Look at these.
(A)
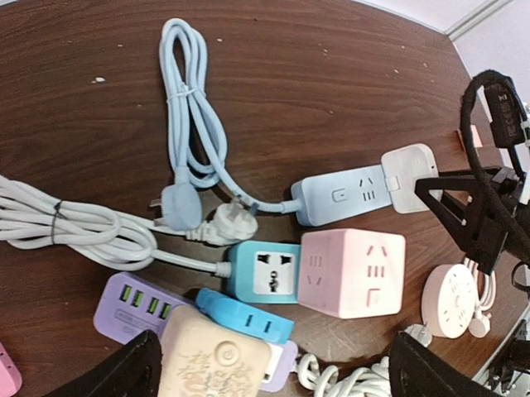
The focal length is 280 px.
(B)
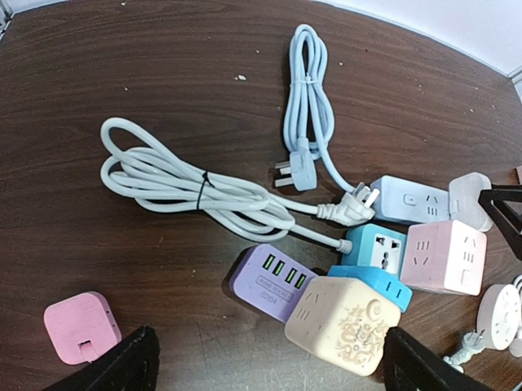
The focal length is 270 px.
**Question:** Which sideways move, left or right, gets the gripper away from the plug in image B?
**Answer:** left

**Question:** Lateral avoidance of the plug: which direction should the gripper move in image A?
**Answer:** left

